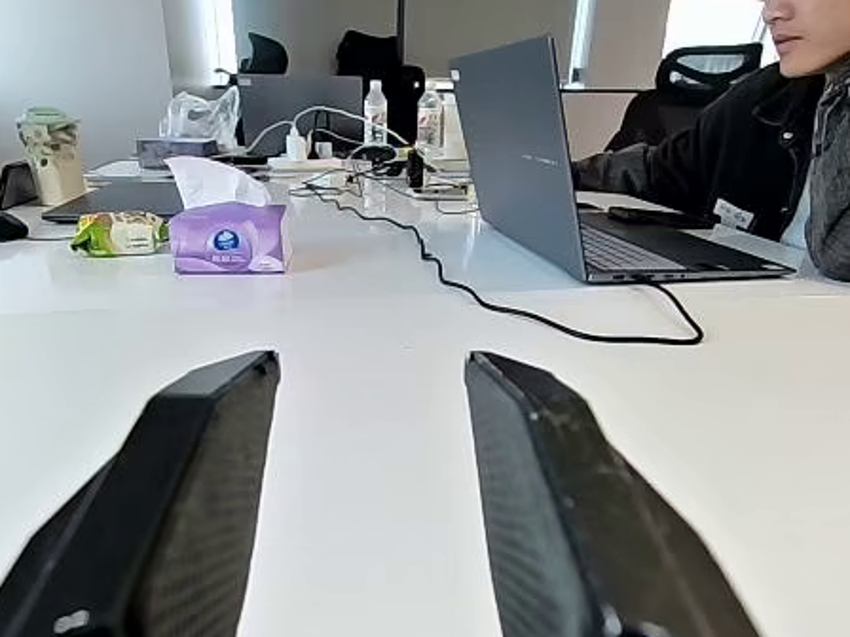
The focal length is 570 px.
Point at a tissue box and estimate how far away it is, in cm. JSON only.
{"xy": [222, 236], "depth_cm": 64.5}
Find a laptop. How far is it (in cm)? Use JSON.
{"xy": [581, 245], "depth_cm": 61.9}
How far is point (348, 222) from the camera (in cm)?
94.7
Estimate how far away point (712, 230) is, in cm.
90.1
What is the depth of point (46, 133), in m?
0.990
